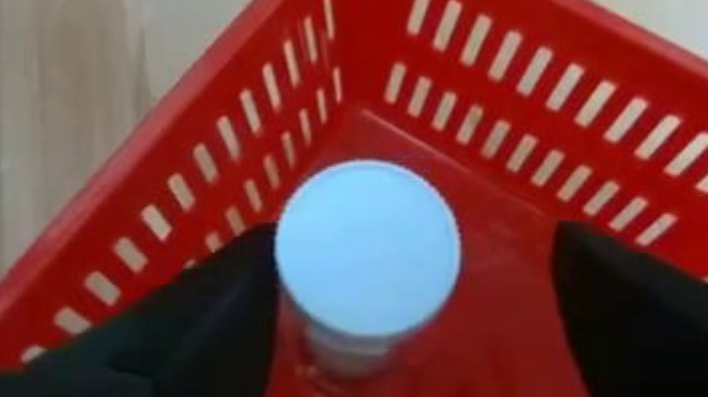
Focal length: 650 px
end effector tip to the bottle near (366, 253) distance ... 0.012 m
